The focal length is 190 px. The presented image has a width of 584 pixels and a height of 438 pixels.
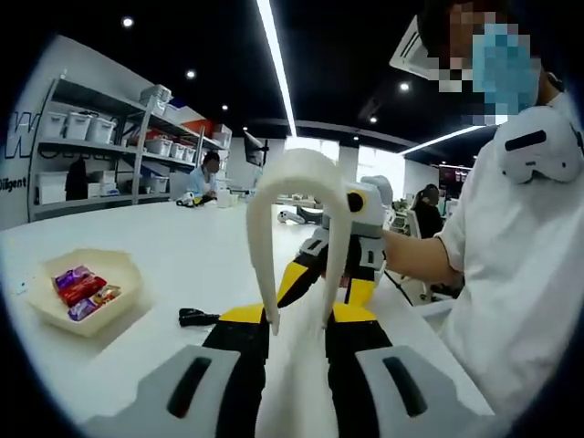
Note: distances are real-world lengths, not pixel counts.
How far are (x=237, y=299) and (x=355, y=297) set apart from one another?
0.528ft

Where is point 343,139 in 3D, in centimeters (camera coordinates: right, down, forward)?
(145.9, -245.2, 545.8)

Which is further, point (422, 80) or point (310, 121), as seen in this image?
point (310, 121)

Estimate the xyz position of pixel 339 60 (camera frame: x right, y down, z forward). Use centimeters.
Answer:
(65.2, -235.5, 209.7)

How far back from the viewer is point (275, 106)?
3.977 metres

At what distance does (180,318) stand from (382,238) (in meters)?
0.253

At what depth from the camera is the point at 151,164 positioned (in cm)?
244.8

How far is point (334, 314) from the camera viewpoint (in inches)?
3.51

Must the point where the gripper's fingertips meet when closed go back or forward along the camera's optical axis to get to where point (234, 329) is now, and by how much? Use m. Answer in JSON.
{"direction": "back", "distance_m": 0.049}

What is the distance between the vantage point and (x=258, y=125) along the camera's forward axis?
509.9 centimetres

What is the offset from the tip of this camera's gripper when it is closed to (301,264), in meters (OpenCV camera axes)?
(0.008, -0.005, 0.066)

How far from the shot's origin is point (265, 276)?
69 millimetres

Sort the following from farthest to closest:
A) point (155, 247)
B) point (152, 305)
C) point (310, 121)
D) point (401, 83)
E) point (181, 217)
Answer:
point (310, 121) → point (401, 83) → point (181, 217) → point (155, 247) → point (152, 305)

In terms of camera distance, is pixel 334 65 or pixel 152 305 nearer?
pixel 152 305

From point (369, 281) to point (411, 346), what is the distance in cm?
10.8

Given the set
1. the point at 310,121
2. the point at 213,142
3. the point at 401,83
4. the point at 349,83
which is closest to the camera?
the point at 401,83

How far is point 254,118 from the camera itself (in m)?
4.663

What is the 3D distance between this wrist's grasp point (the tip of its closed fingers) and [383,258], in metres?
0.118

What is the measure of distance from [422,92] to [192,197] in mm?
3738

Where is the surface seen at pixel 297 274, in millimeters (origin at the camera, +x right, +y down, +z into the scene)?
(1, 53, 181)

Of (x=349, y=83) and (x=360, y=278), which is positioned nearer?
(x=360, y=278)

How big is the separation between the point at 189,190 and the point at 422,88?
3821mm

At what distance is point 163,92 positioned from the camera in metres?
1.715

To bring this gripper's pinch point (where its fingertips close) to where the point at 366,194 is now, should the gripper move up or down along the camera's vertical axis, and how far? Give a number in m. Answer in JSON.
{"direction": "up", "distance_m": 0.078}

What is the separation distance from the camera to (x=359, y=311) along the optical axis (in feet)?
0.289

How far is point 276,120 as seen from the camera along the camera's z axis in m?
4.753

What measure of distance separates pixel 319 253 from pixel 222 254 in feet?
0.886
